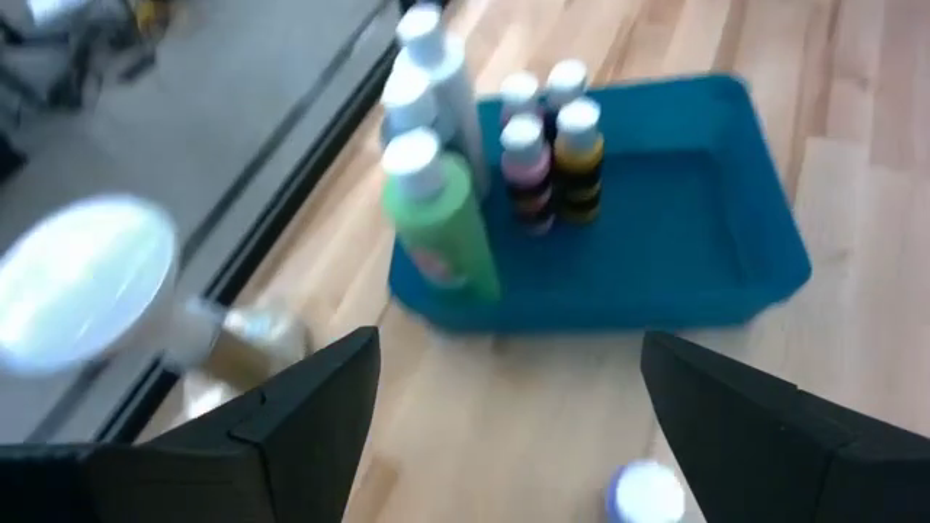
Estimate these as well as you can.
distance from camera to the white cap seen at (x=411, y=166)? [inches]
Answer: 8.8
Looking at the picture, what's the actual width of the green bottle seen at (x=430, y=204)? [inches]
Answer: 1.8
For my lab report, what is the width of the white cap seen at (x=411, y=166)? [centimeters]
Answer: 2.7
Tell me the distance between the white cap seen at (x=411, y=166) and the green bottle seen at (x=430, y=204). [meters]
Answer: 0.025
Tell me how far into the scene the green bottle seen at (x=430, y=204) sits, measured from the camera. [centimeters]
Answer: 24.1
